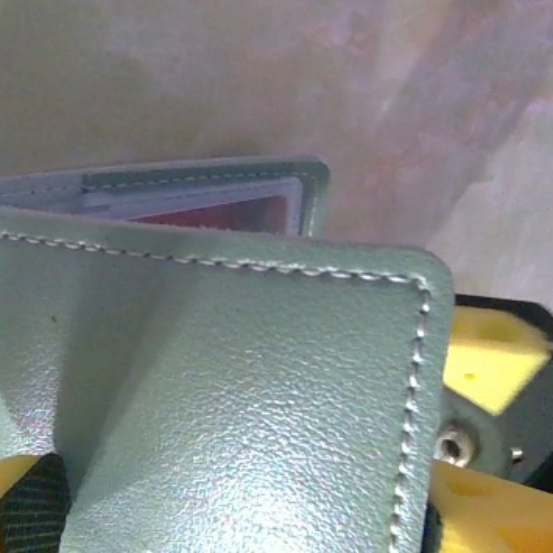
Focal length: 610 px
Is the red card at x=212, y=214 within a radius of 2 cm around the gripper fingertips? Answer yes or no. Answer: No.
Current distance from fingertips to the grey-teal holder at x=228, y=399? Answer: 0.9 in.
